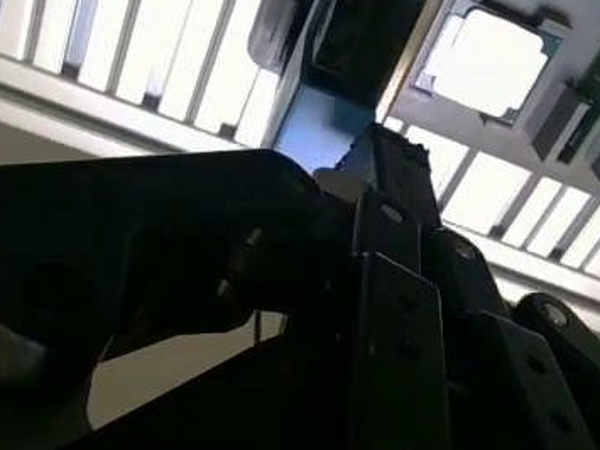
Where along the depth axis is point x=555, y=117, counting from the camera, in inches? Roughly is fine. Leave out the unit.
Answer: 12
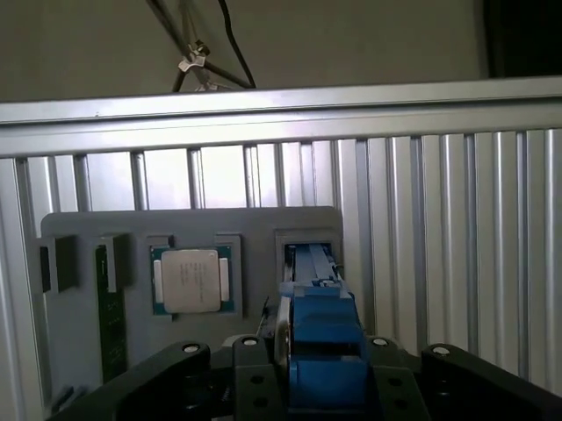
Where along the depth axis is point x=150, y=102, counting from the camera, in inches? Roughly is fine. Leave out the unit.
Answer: 10
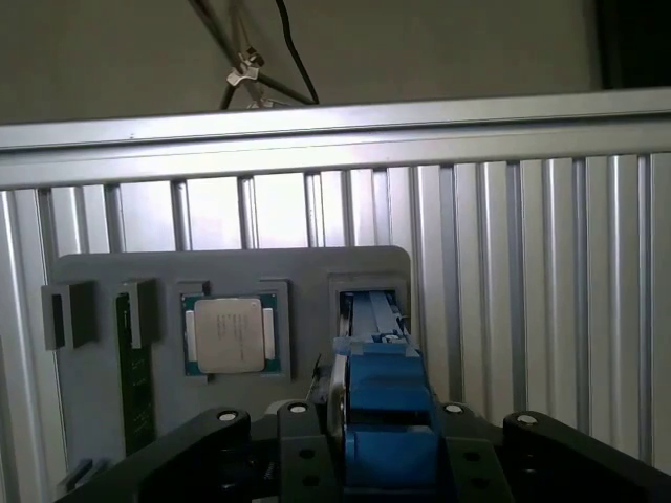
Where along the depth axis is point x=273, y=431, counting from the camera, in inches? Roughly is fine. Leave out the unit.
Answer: 4
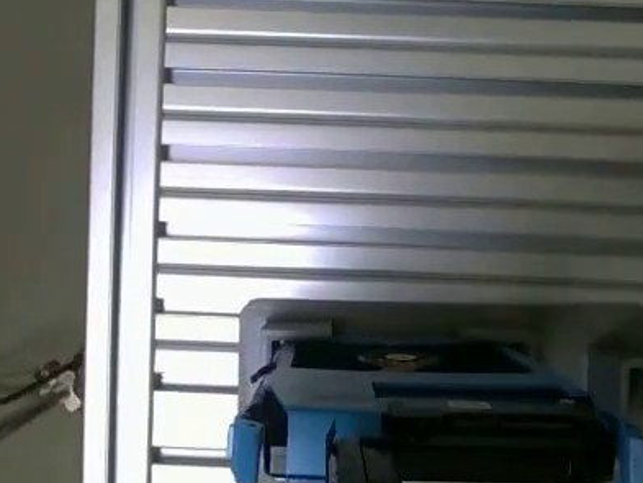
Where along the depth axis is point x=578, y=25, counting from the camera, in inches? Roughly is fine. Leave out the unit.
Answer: 13
